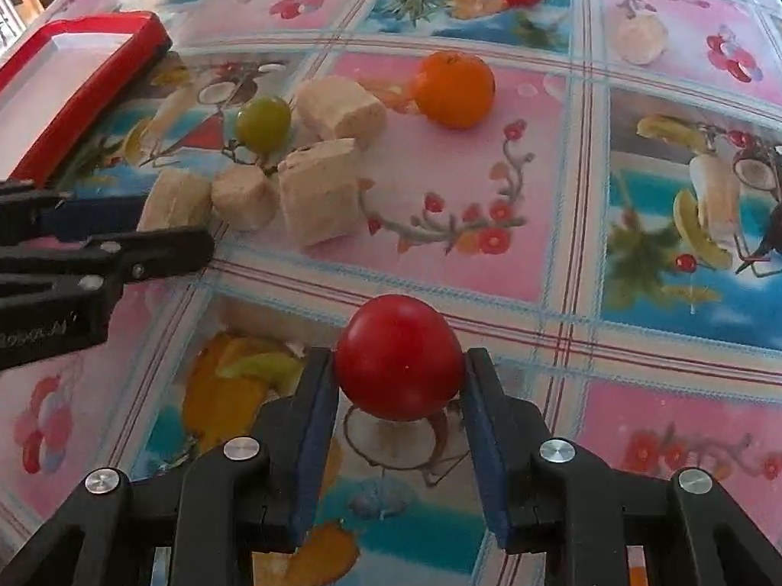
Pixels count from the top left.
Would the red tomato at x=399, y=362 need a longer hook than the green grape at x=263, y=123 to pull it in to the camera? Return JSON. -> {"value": "no"}
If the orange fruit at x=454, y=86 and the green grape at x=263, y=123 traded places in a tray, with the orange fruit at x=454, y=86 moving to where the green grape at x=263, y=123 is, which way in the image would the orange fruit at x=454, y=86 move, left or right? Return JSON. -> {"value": "left"}
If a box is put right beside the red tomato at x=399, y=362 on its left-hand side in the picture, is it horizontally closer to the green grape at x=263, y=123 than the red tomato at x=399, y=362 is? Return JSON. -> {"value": "yes"}
